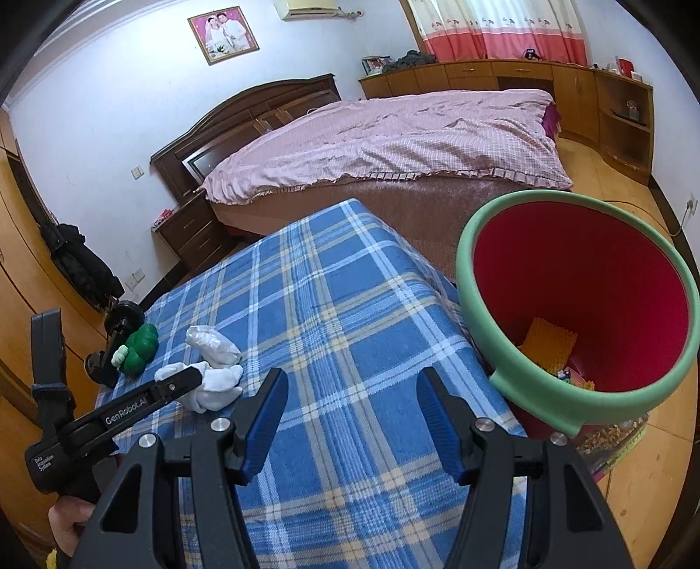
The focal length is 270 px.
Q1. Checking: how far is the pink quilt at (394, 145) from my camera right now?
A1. 27.1 inches.

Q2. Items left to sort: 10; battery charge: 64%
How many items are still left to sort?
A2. There are 10 items left to sort.

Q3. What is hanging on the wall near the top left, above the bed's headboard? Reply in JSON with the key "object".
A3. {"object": "framed picture of two people"}

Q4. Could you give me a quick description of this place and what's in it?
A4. This is a bedroom with a large wooden bed under a pink checked cover, a framed picture on the wall and a long wooden cabinet below the window. In the foreground, a surface covered with a blue plaid cloth holds some white crumpled items and a green object. A large bin with a pale green rim and a red inside stands on the right, and black gripper jaws reach in from the bottom.

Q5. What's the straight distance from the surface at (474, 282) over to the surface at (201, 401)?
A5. 9.6 inches.

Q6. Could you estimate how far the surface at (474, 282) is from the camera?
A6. 7.2 inches.

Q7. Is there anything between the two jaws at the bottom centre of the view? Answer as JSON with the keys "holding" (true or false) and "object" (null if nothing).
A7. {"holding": false, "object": null}

